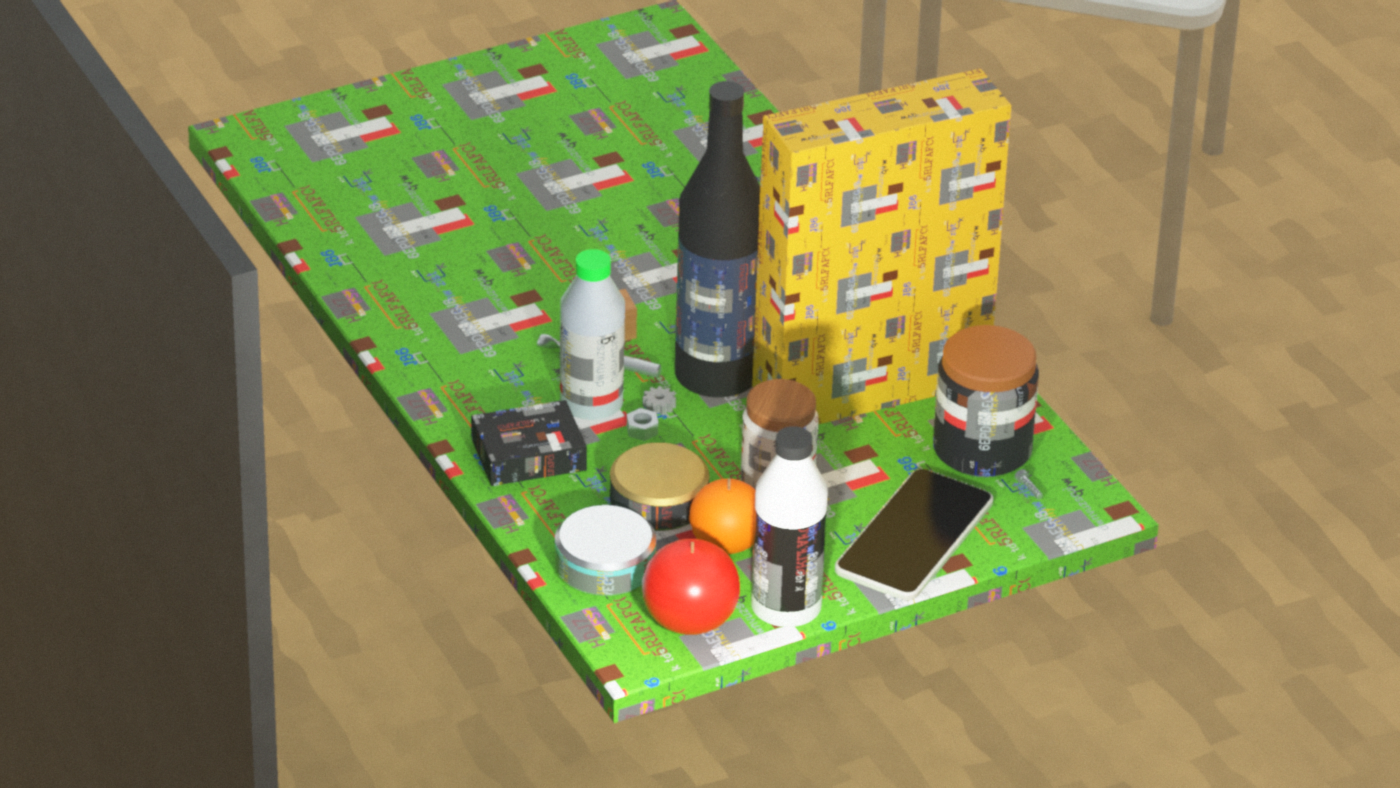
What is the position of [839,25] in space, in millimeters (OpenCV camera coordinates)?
(186, -492, 6282)

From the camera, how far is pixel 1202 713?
520.5 centimetres

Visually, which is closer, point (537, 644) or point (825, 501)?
point (825, 501)

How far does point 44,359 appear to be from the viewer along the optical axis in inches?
154.39

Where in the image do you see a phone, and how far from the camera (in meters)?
(914,534), 4.005 meters

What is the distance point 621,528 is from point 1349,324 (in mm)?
2027

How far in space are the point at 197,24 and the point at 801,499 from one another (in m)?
2.58

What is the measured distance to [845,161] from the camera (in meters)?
3.97

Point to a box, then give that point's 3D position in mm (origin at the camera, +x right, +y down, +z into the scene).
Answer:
(528, 443), at (-148, 43, 4058)

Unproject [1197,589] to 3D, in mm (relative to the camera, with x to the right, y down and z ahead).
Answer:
(568, 223, 5374)

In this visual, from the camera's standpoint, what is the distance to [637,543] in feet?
12.94

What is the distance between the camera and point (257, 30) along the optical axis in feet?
20.46

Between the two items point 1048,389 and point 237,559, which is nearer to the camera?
point 237,559

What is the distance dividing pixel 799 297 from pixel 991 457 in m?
0.22

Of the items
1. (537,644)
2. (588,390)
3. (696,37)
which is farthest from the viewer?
(537,644)

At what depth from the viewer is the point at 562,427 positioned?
13.376 feet

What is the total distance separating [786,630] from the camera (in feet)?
12.84

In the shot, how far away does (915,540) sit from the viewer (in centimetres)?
399.8

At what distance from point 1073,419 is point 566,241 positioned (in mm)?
1408
